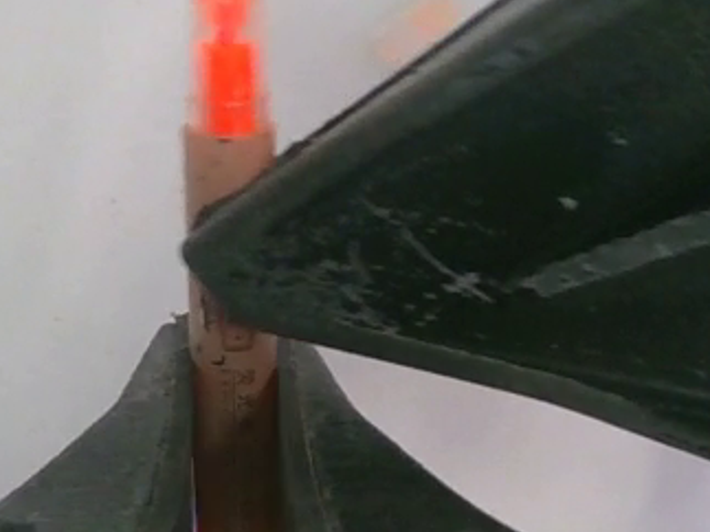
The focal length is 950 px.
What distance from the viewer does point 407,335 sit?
106 mm

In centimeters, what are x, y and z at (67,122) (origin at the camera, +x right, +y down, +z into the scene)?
(-7.7, -3.8, 24.4)

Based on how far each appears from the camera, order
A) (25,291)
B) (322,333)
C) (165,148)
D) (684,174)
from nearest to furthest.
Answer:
(684,174)
(322,333)
(25,291)
(165,148)

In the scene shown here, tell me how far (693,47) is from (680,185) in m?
0.013

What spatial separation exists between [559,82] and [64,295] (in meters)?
0.195

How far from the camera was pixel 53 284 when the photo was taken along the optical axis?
250 mm

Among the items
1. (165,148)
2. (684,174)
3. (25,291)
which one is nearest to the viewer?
(684,174)

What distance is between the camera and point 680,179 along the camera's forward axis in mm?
87

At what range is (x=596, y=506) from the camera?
591 millimetres

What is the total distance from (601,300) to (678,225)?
0.45 inches

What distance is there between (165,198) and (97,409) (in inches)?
2.54

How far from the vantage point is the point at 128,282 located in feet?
0.887

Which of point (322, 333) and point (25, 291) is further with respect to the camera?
point (25, 291)

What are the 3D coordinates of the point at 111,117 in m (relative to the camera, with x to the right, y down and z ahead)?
(-0.068, -0.041, 0.255)

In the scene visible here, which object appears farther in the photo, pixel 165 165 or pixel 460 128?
pixel 165 165

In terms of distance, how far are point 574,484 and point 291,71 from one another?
34.6 centimetres

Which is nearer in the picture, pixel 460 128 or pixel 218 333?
pixel 460 128

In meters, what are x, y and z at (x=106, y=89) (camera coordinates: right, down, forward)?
(-0.068, -0.048, 0.252)

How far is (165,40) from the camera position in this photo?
265 millimetres

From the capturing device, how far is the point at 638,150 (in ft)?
0.286

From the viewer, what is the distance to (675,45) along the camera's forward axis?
81 millimetres

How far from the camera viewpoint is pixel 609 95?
0.280 feet

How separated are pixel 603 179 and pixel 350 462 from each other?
3.6cm
